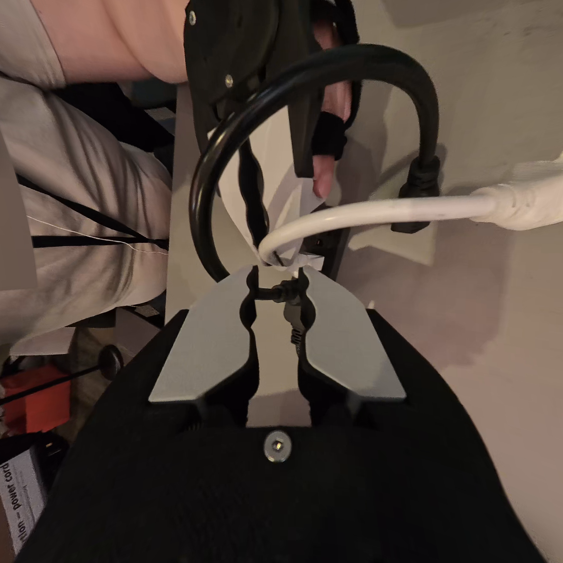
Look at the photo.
Tell me the distance from the viewpoint to the spot at <147, 334>. [centimeters] Just the number.
54.6
If you measured from the camera, would the spot at <357, 281> or the spot at <166, 165> be closer?
spot at <357, 281>
What distance is the spot at <325, 283> from the camera at, in centimeters? Just the number.
11.1
From where this photo was taken, how far away is the spot at <474, 287>, in centimeters? Just the number.
19.3
I'd like the distance from the camera to the spot at <508, 443>. [centimeters] Just the number.
18.9
If I'm looking through this camera, how far away is the spot at <73, 219>, in centimeters? Just the number.
32.6
How long would a straight line from the spot at <166, 165> to the spot at <325, 283> be, in centimeters? Just the number.
55.7
